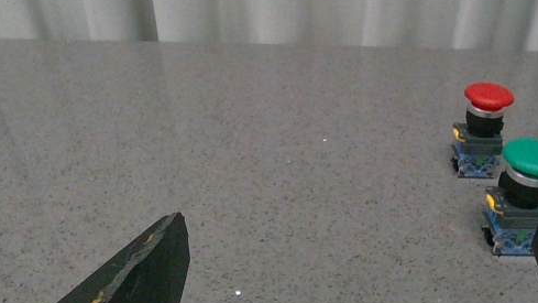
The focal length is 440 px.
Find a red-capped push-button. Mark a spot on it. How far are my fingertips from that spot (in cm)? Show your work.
Where the fingertips would meet: pixel (359, 210), depth ≈ 10.2 cm
Red-capped push-button: pixel (486, 96), depth ≈ 34.7 cm
Forward = object depth - fingertip depth = 34.7 - 10.2 = 24.5 cm
Right of the fingertips ≈ 12.6 cm
Down from the fingertips ≈ -4.6 cm
Total distance = √(forward² + right² + down²) = √(24.5² + 12.6² + (-4.6)²) = 27.9 cm
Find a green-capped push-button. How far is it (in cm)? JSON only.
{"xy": [536, 158], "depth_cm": 27.0}
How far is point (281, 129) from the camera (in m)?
0.450
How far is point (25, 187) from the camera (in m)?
0.358
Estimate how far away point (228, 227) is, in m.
0.321
